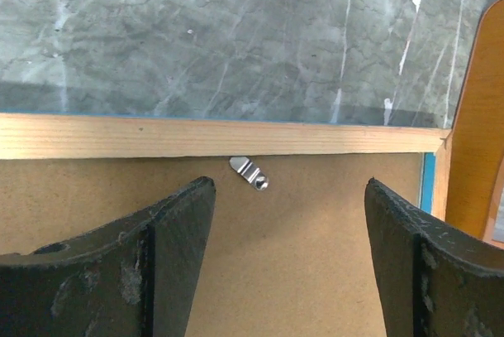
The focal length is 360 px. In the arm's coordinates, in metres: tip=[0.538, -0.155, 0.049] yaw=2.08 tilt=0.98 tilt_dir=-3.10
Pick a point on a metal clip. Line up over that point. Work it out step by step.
Metal clip: at (242, 165)
Going straight down, the gripper lands at: (257, 175)
Error right in the image ~ -0.008 m
Error up in the image ~ 0.006 m
Image right, in the arm's axes = (cos(yaw), sin(yaw)) = (cos(2.08), sin(2.08)) = (-0.487, 0.873)
Image up, in the arm's axes = (-sin(yaw), cos(yaw)) = (-0.873, -0.487)
Move = error right * image right + error up * image up = -0.008 * (-0.487, 0.873) + 0.006 * (-0.873, -0.487) = (-0.001, -0.010) m
Target = tip + move = (0.538, -0.155) + (-0.001, -0.010) = (0.537, -0.165) m
Length of the move = sqrt((-0.001)**2 + (-0.010)**2) = 0.010 m
Lined up before the move (within 0.02 m)? 0.010 < 0.02, so yes
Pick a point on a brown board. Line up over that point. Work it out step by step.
Brown board: at (286, 285)
Going straight down, the gripper lands at: (257, 175)
Error right in the image ~ 0.020 m
Error up in the image ~ -0.061 m
Image right, in the arm's axes = (cos(yaw), sin(yaw)) = (cos(2.08), sin(2.08)) = (-0.487, 0.873)
Image up, in the arm's axes = (-sin(yaw), cos(yaw)) = (-0.873, -0.487)
Move = error right * image right + error up * image up = 0.020 * (-0.487, 0.873) + (-0.061) * (-0.873, -0.487) = (0.044, 0.047) m
Target = tip + move = (0.538, -0.155) + (0.044, 0.047) = (0.582, -0.108) m
Length of the move = sqrt(0.044**2 + 0.047**2) = 0.064 m
Lined up before the move (within 0.02 m)? 0.064 >= 0.02, so no
